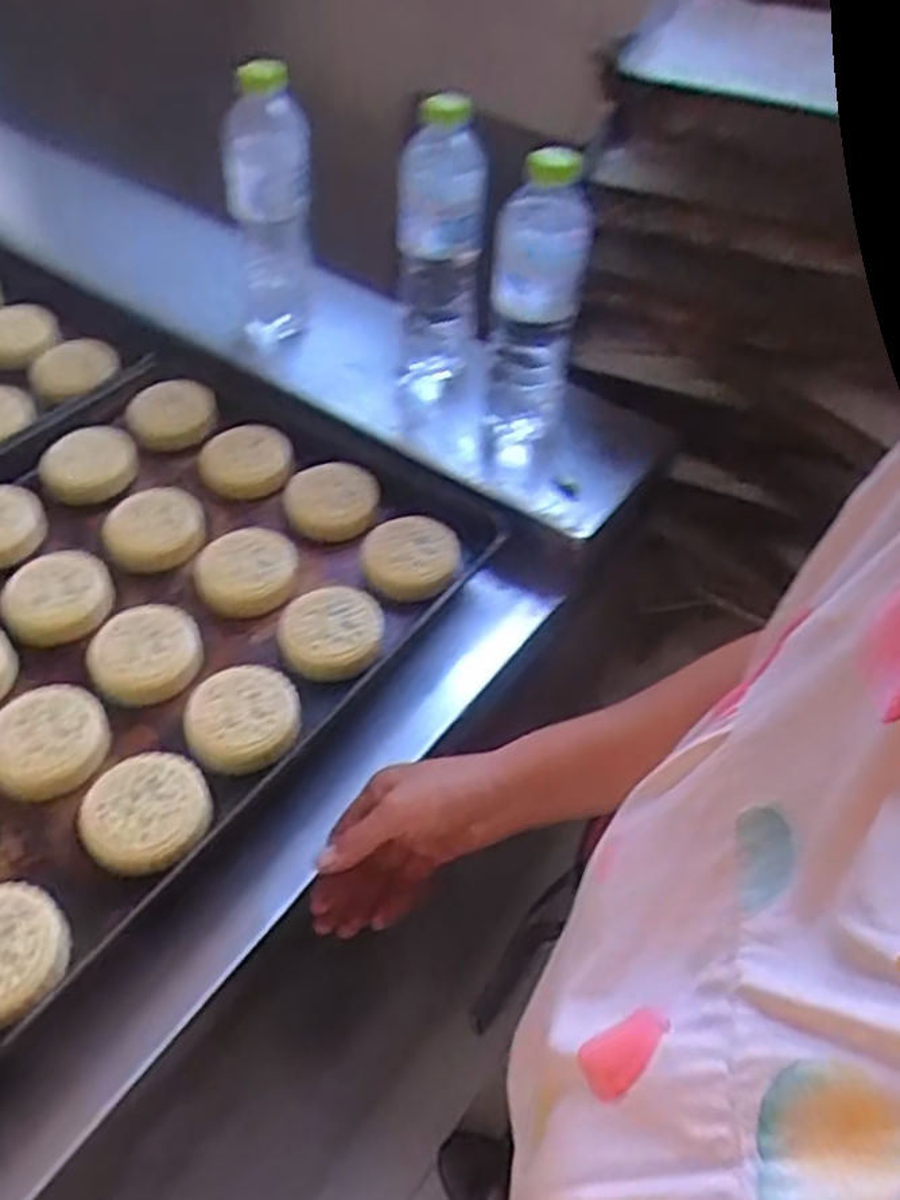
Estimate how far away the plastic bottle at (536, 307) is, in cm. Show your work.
Opposite edges: (559, 145), (502, 467)
Real span ≈ 25.9 cm
Span in the image = √((559 − 502)² + (467 − 145)²) = 327 px
Focal length ≈ 920 px
Depth = focal length × real span ÷ span in the image = 920 × 25.9 ÷ 327 = 72.9 cm
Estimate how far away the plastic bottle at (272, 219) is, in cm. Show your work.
Opposite edges: (266, 58), (266, 347)
Real span ≈ 26.3 cm
Span in the image = 347 − 58 = 289 px
Depth = focal length × real span ÷ span in the image = 920 × 26.3 ÷ 289 = 83.7 cm
